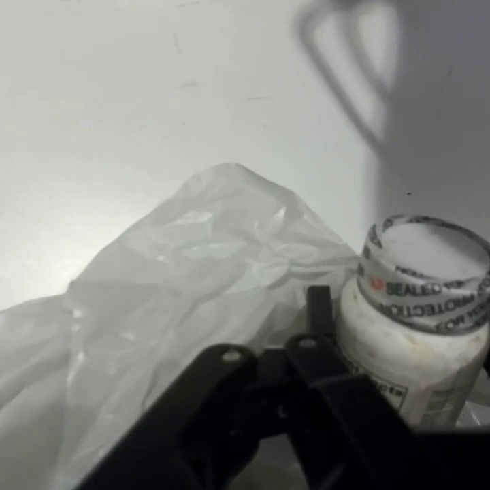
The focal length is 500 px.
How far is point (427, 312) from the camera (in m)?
0.129
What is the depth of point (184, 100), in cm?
23.8
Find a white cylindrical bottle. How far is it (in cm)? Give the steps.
Location: (420, 295)
Opposite edges: (344, 288), (488, 348)
Size in pixels = sqrt((488 - 344)^2 + (348 - 288)^2) = 156 px
Physical size: about 4.3 cm
Depth = focal length * physical size / size in pixels = 500 * 4.3 / 156 = 13.8 cm
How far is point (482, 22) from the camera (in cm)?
28.7
